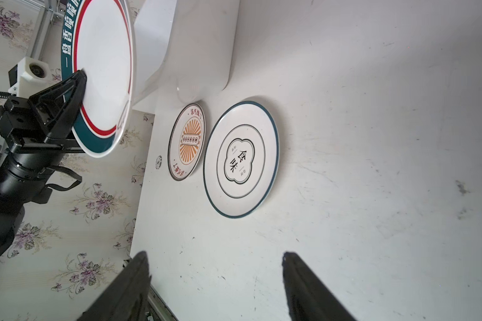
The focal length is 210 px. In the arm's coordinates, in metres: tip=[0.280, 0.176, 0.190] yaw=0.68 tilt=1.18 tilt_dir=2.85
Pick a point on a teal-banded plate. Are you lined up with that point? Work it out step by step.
Teal-banded plate: at (97, 42)
Where the gripper would land, going straight down: (371, 248)
Offset right in the image ~ -0.132 m
Offset up in the image ~ 0.198 m
Image right, in the arm's axes = (cos(yaw), sin(yaw)) = (cos(0.68), sin(0.68)) = (0.778, 0.629)
Image up, in the arm's axes = (-sin(yaw), cos(yaw)) = (-0.629, 0.778)
Move = offset right * image right + offset up * image up = -0.132 * (0.778, 0.629) + 0.198 * (-0.629, 0.778) = (-0.227, 0.071) m
Target = tip + move = (0.280, 0.176) + (-0.227, 0.071) = (0.053, 0.247) m
Length of the move = sqrt((-0.227)**2 + 0.071**2) = 0.238 m
Lined up (within 0.02 m)? 0.238 >= 0.02, so no
